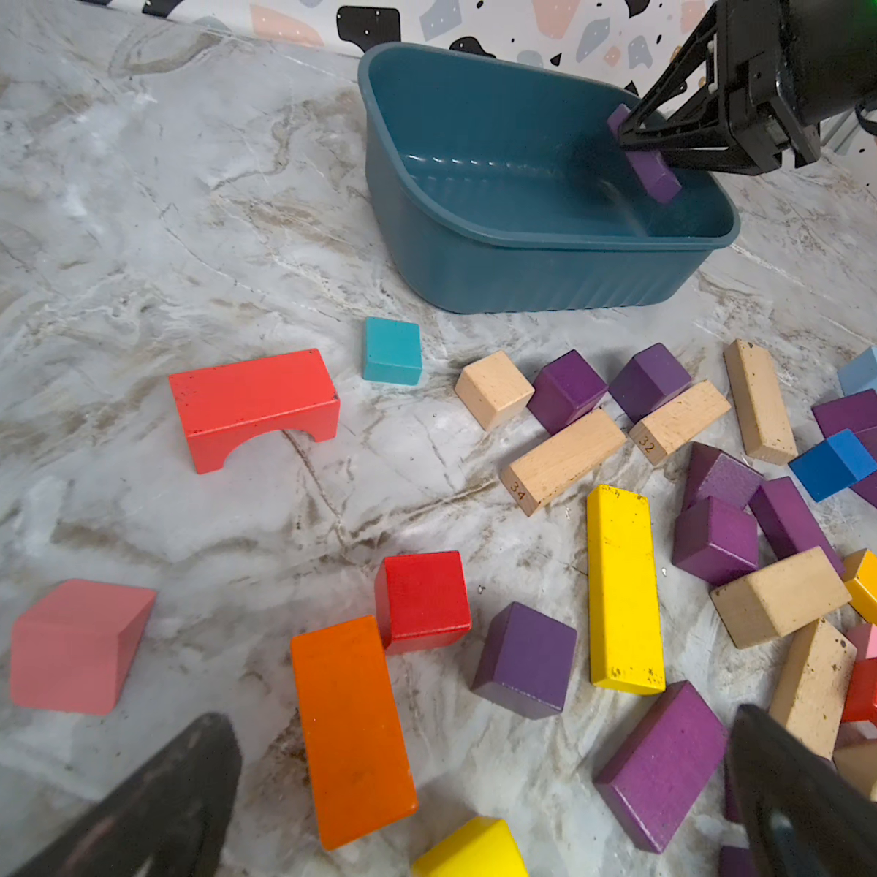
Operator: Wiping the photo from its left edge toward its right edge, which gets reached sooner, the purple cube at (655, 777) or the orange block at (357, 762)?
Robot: The orange block
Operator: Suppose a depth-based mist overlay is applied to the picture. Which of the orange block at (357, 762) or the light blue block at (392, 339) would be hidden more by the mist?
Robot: The light blue block
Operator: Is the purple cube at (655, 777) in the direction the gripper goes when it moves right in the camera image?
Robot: Yes
